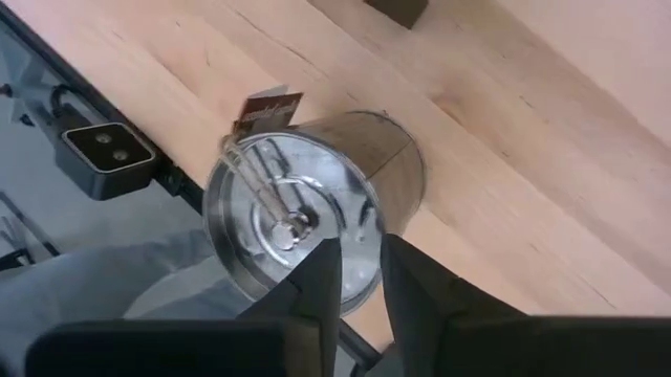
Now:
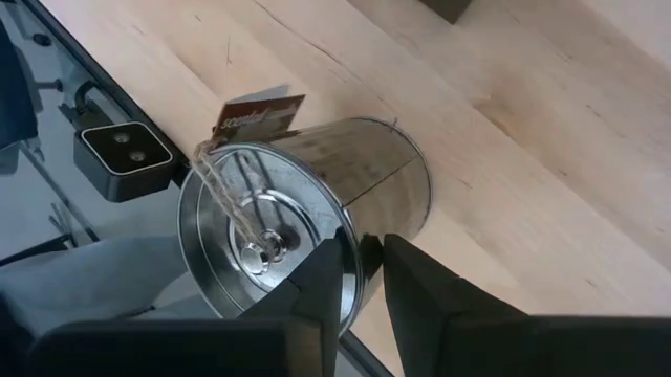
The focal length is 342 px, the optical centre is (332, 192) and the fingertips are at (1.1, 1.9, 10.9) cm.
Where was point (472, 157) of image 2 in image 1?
[431, 143]
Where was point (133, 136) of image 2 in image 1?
[114, 136]
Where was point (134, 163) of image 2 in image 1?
[118, 162]
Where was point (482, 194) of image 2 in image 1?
[442, 174]
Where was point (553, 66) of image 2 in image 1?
[491, 64]
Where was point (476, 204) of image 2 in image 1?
[437, 183]
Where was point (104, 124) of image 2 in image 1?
[85, 125]
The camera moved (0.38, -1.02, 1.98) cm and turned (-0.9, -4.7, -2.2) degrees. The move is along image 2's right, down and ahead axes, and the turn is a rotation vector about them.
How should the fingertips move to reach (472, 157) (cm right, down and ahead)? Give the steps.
In image 1: (431, 143)
Lens distortion: small
Without the rotation = (431, 143) rotated by (0.9, 4.7, 2.2) degrees = (464, 141)
Shift in y = 141 - 157 = -16 px
Pixels from centre = 141 - 192 = -51 px
Depth = (focal length × move down - pixels from centre × move ahead) / shift = (342 × (-1.02) - (-51) × 1.98) / (-16) = (-348.84 - (-100.98)) / (-16) = -247.86 / (-16) = 15.5 cm
Right of the camera = (x - centre x) × depth / focal length = (472 - 332) × 15.5 / 342 = 6.3 cm
Down from the camera = (y - centre y) × depth / focal length = (157 - 192) × 15.5 / 342 = -1.6 cm
Offset = (right, down, depth) - fingertips = (6.3, -1.6, 15.5) - (1.1, 1.9, 10.9) = (5.2, -3.5, 4.6) cm
Between the fingers? no
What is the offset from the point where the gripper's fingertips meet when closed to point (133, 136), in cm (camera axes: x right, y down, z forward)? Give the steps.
In image 1: (114, 136)
Lens distortion: small
Without the rotation = (114, 136) rotated by (0.9, 4.7, 2.2) degrees = (153, 126)
Shift in x = 153 - 133 = 20 px
Pixels from centre = 153 - 332 = -179 px
Depth = (focal length × move right - pixels from centre × move ahead) / shift = (342 × 0.38 - (-179) × 1.98) / 20 = (129.96 - (-354.42)) / 20 = 484.38 / 20 = 24.2 cm
Right of the camera = (x - centre x) × depth / focal length = (133 - 332) × 24.2 / 342 = -14.1 cm
Down from the camera = (y - centre y) × depth / focal length = (136 - 192) × 24.2 / 342 = -4.0 cm
Offset = (right, down, depth) - fingertips = (-14.1, -4.0, 24.2) - (1.1, 1.9, 10.9) = (-15.2, -5.9, 13.3) cm
Between the fingers? no
